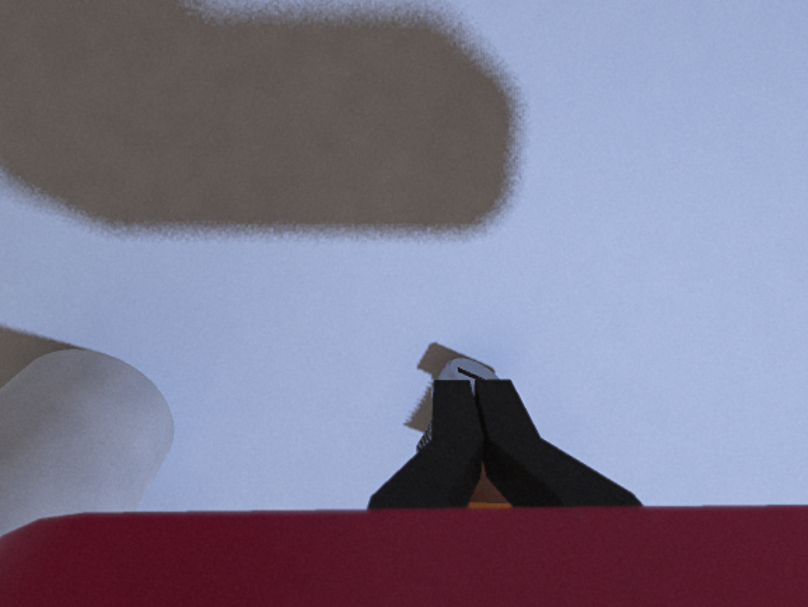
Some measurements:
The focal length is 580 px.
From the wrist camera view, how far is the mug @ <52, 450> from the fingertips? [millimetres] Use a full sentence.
The gap between the jaw tips and the mug @ <52, 450> is about 160 millimetres.
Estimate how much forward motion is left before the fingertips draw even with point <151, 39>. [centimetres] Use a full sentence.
Point <151, 39> lies ahead of the gripper tips, along the gripper axis, by 11 centimetres.
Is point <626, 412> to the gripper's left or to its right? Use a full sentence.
Measured against the claw, point <626, 412> lies right.
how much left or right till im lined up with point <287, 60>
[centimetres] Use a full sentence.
The left/right displacement of point <287, 60> relative to the tool tip is 6 centimetres to the left.
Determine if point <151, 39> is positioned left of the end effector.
Yes.
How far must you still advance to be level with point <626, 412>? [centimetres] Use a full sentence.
For the fingertips to be even with point <626, 412>, the arm must advance 10 centimetres.
